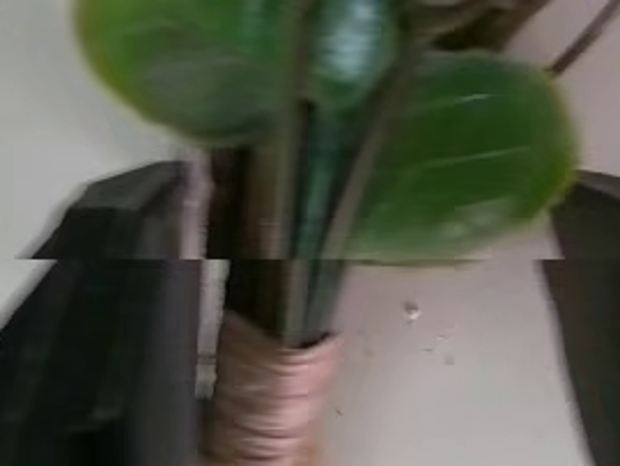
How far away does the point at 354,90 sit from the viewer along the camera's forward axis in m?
0.09

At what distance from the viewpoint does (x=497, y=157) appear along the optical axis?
9.3 cm

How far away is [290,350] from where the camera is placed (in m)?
0.10

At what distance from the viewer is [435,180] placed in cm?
9.3

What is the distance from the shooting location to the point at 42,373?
0.07 meters

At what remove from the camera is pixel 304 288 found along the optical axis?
0.10 m

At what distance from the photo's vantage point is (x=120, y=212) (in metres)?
0.09

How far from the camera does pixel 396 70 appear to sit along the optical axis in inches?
3.39

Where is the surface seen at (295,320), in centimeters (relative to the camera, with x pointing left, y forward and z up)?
(0.2, 10.3, -0.9)

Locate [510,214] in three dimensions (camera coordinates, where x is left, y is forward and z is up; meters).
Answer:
(-0.021, 0.095, 0.002)

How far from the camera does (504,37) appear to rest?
10.3 centimetres

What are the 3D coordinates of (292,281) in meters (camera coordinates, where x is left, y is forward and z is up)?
(0.002, 0.100, -0.005)
